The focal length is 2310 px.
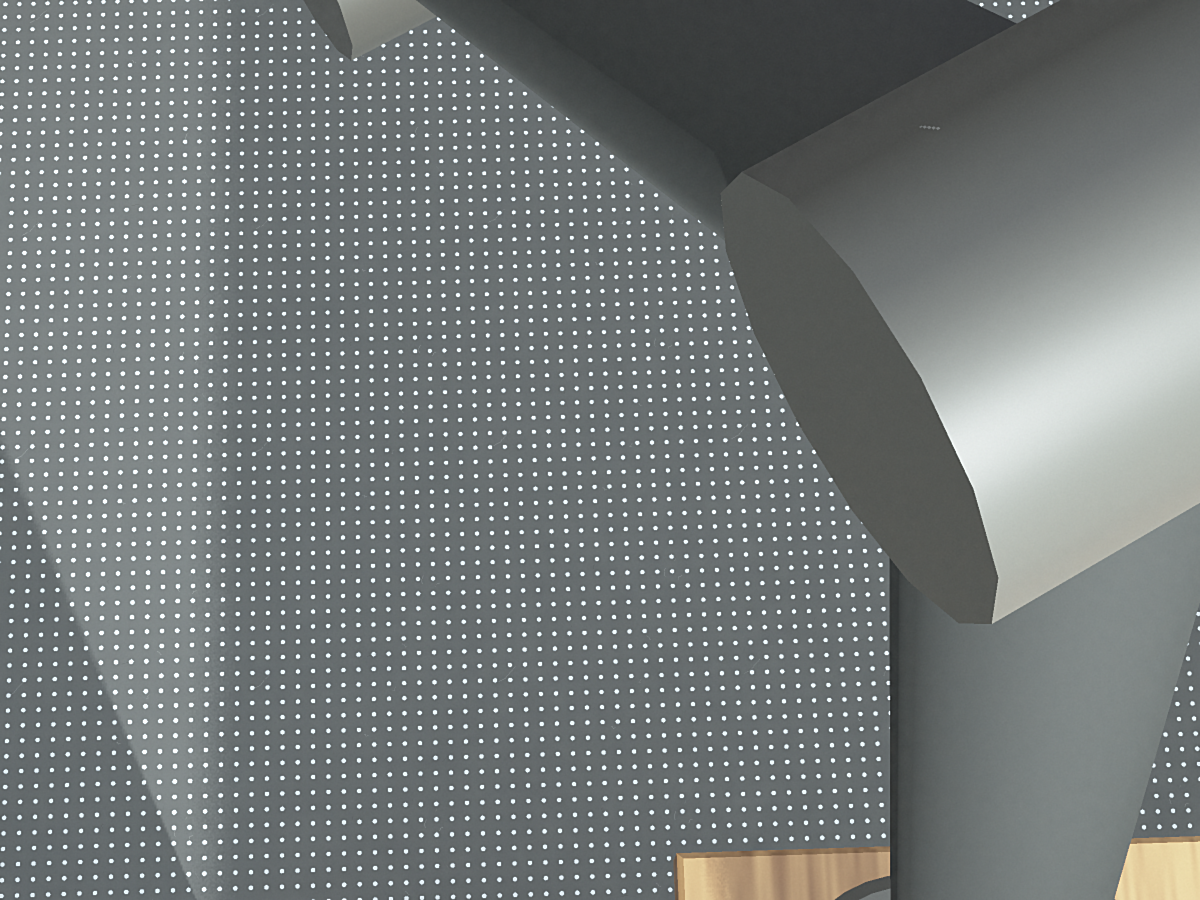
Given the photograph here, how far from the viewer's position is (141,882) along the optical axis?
1.586 meters

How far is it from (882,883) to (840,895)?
0.013m

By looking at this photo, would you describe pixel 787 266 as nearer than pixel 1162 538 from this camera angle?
Yes

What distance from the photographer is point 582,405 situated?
1682 mm

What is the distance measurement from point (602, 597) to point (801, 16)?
134.4cm

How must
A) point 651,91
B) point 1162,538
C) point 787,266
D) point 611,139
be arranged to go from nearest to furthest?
point 787,266, point 1162,538, point 651,91, point 611,139

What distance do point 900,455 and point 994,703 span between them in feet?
0.297

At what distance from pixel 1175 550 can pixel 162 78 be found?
5.028ft

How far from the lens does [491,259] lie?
5.616 feet

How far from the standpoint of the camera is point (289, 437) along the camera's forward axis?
5.490 ft

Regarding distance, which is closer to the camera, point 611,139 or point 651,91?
point 651,91

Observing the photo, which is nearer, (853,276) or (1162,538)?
(853,276)

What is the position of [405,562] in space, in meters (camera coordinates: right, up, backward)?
(-0.139, -0.080, -1.649)

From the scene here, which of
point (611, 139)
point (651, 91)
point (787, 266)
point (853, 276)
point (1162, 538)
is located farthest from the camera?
point (611, 139)

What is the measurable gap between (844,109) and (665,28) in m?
0.053

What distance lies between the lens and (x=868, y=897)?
2.276ft

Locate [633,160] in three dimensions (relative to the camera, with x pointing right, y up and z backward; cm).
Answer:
(0.5, 4.5, -35.9)

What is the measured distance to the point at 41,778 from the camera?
160.5cm

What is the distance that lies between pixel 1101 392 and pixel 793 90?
2.87 inches

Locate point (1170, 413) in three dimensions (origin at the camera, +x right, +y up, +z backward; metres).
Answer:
(0.062, 0.004, -0.252)

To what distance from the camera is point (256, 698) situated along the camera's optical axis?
1.622 metres

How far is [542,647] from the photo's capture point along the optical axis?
5.359 feet

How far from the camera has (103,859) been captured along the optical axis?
159.0 cm
